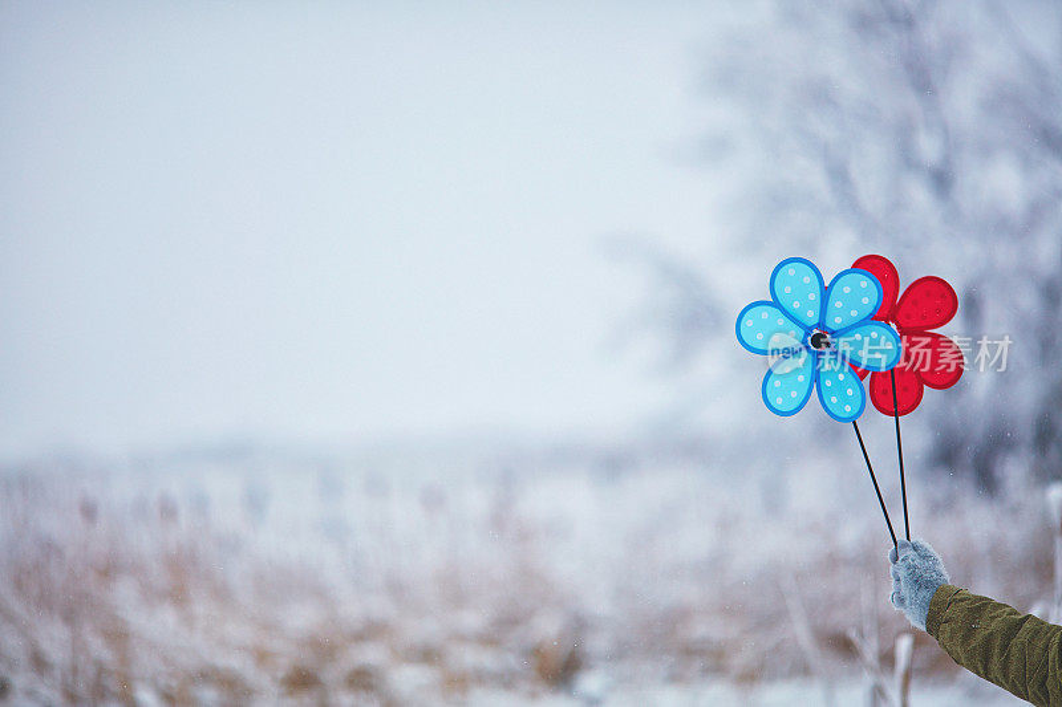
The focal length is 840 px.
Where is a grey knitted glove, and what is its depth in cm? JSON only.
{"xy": [915, 578], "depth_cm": 87.2}
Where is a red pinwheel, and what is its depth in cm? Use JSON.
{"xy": [915, 336], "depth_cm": 99.9}
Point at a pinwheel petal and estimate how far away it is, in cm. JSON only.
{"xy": [798, 291], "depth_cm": 97.2}
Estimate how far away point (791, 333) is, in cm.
97.6
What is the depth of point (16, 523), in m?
1.389
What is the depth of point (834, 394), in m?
0.960
